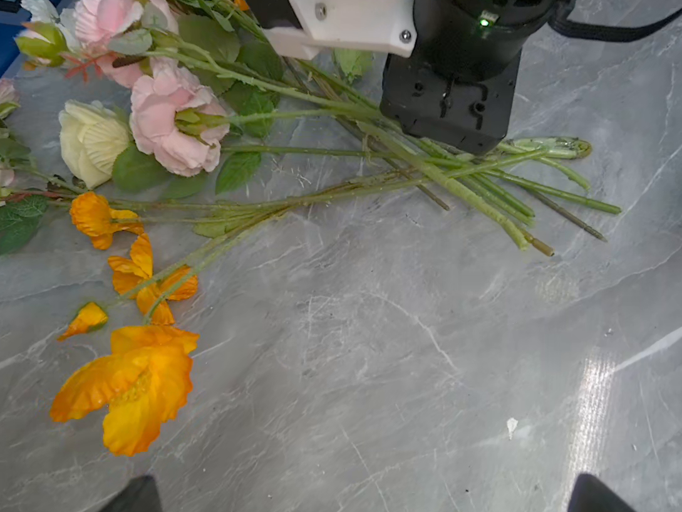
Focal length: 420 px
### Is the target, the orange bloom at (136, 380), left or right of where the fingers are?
From what I can see, left.

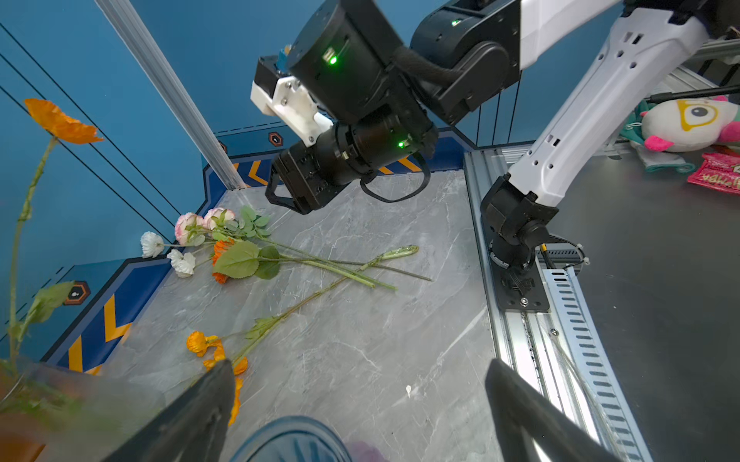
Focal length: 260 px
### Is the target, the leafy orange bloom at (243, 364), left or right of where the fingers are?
From what I can see, left.

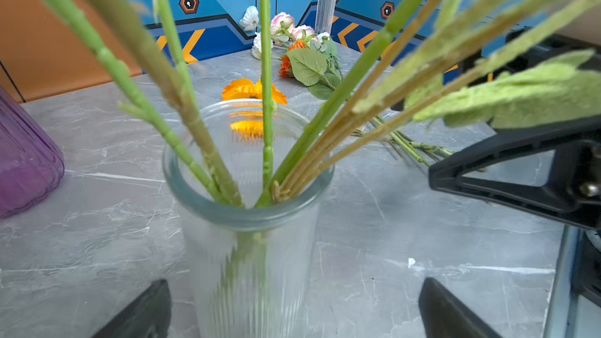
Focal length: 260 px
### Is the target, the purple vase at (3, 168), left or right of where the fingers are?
From what I can see, left.

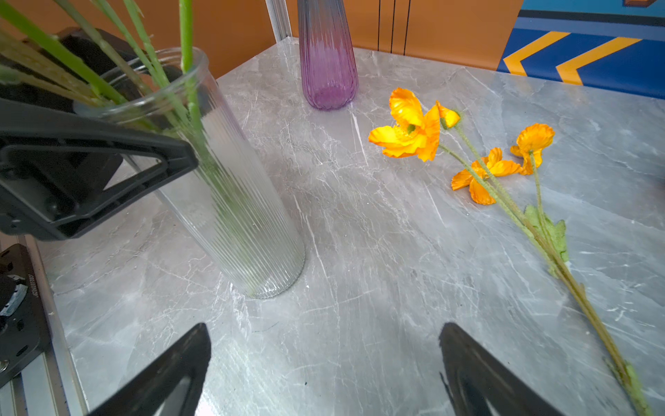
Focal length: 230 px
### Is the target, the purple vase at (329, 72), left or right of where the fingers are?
From what I can see, right.

